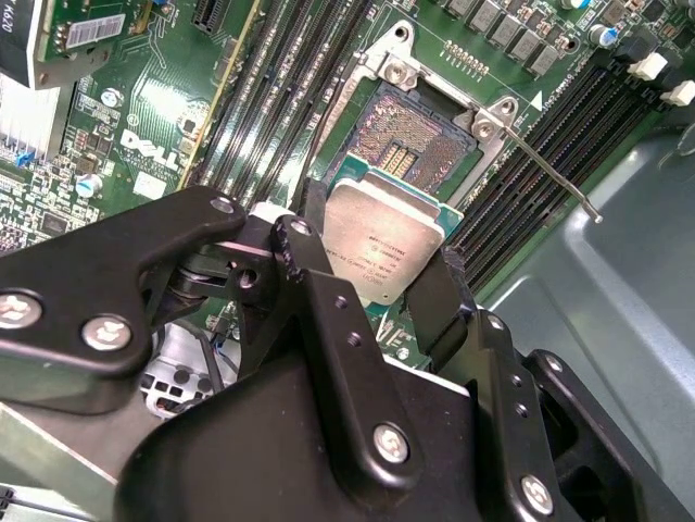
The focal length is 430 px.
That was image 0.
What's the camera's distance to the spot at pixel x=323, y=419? 6.8 cm.
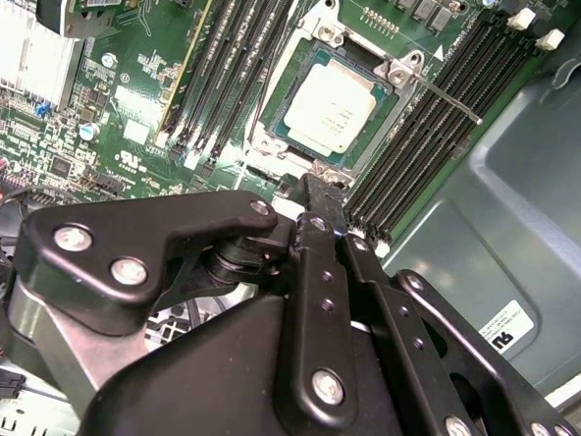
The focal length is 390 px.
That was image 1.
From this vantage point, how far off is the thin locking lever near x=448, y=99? 22.5 cm.
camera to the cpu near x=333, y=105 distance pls 22.0 cm.
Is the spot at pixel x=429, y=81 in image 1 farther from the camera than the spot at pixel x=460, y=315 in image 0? Yes.
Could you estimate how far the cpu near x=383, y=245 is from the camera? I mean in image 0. 15.0 cm.
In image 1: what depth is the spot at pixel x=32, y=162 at 24.4 cm.
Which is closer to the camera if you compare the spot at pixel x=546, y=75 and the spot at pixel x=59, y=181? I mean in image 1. The spot at pixel x=546, y=75.
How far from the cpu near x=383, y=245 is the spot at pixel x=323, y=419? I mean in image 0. 8.9 cm.
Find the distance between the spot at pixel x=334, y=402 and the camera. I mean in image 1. 6.1 cm.
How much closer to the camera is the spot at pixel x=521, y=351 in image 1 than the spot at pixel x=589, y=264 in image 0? 4.0 cm.
